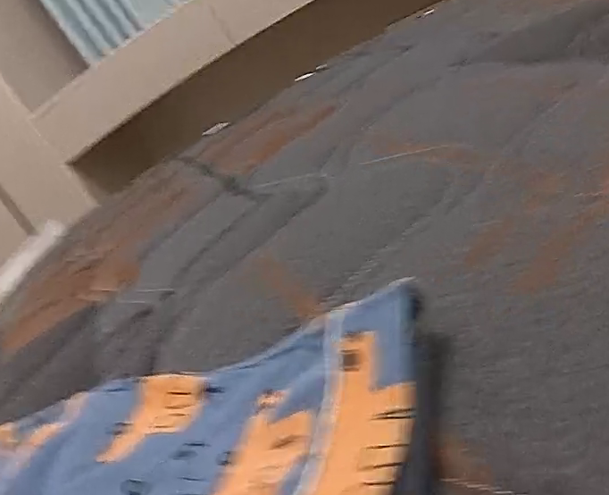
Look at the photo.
Prompt: i need the depth for the point at (18, 247)
Tell me briefly.
Response: Somewhere near 87.1 inches.

Prompt: depth of the point at (564, 368)
Tell me briefly.
Response: Depth: 7.5 inches.

Prompt: please estimate depth for the point at (608, 164)
Answer in a sentence.
Response: It's roughly 11.6 inches from the lens.

Prompt: is the point at (241, 287) closer than 11 inches to the camera
Response: Nope

Prompt: What's the z-distance of the point at (104, 257) from the camera? Tell me briefly.
Response: Around 34.2 inches.

Prompt: Between the point at (179, 121) and the point at (565, 123), which is further from where the shot was taken? Tell me briefly.
Response: The point at (179, 121).

Prompt: how far the point at (241, 287) from the point at (104, 257)
Tell me briefly.
Response: About 19.7 inches, straight-line.

